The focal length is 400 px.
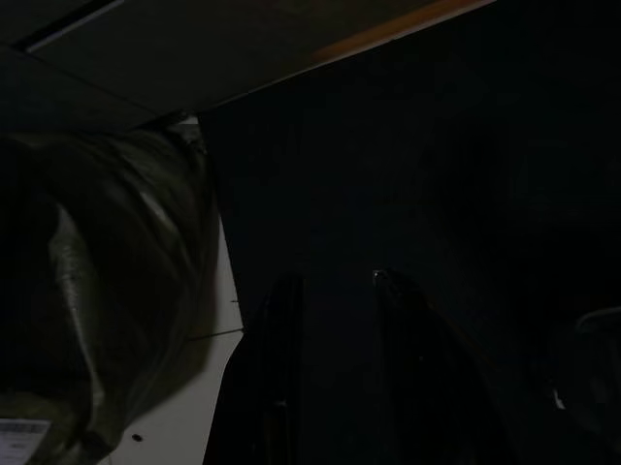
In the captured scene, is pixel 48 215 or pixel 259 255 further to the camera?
pixel 259 255

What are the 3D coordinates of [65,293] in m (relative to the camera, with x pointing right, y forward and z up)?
(-0.241, 0.373, -0.059)

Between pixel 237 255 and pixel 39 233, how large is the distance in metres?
0.31

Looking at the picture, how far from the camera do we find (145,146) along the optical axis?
0.56 m

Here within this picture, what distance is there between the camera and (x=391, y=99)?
1.939 feet

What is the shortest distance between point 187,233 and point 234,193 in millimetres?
140

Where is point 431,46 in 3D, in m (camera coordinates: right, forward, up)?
(0.172, 0.577, 0.276)

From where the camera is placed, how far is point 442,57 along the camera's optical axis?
0.57 m

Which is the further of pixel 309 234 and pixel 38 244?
pixel 309 234

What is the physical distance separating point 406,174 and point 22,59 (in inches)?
19.23

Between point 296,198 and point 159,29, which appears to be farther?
point 296,198

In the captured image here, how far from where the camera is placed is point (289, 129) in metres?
0.64

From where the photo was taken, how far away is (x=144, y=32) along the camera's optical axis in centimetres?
42.0

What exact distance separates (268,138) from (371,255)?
0.842 ft

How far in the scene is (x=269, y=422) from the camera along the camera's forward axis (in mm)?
62

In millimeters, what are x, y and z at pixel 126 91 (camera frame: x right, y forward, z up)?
(-258, 528, 191)

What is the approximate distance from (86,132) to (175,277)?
300 mm

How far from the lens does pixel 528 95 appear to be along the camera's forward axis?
539 mm

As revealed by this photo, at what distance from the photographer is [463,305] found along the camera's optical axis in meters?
0.55

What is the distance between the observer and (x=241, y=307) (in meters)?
0.64

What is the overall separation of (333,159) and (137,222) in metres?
0.30
